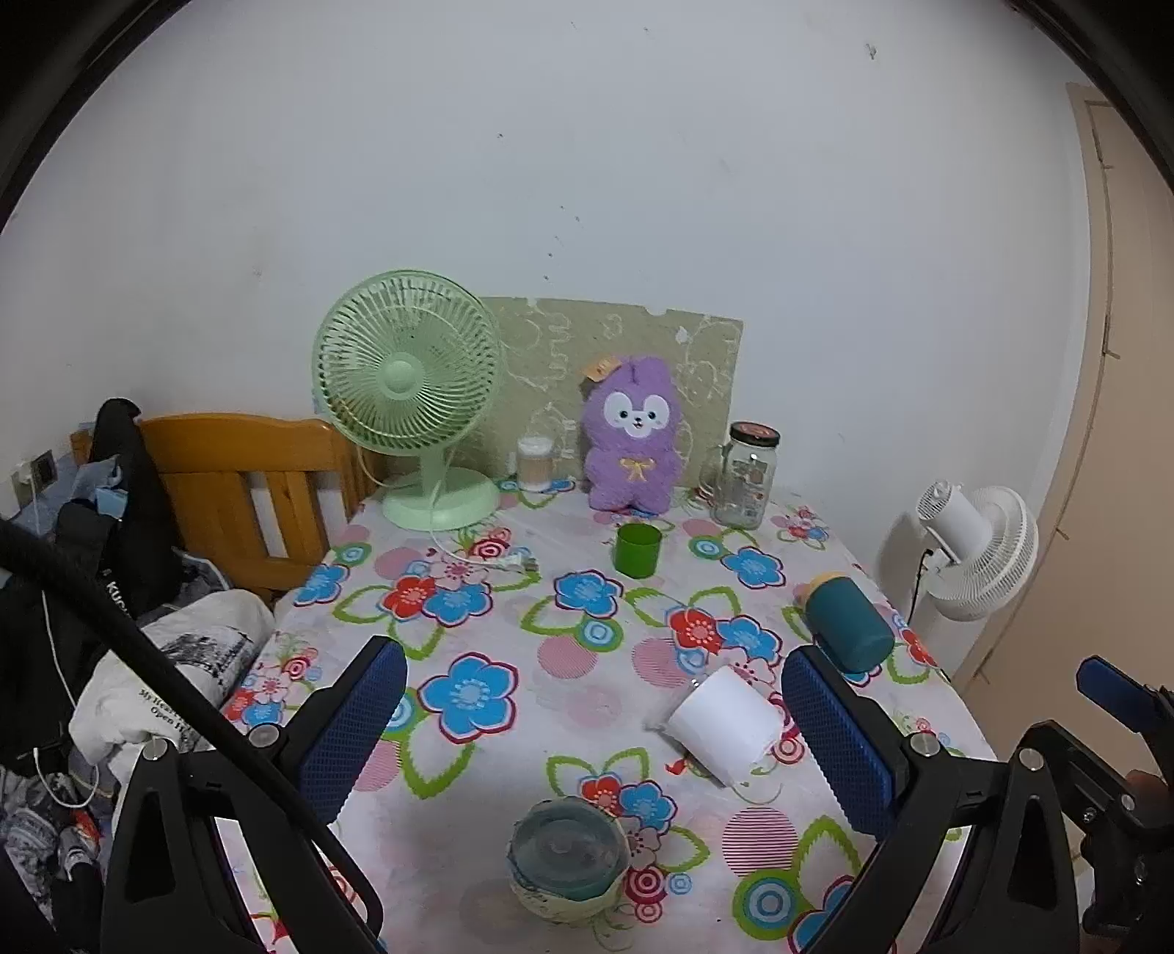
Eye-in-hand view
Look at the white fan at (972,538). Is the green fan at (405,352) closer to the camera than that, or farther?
closer
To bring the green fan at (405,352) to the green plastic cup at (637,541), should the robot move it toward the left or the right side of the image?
right
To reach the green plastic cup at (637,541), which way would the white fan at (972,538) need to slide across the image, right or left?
left
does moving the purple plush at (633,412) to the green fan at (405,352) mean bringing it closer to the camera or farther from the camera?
closer
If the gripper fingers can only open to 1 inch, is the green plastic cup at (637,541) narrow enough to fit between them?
nope
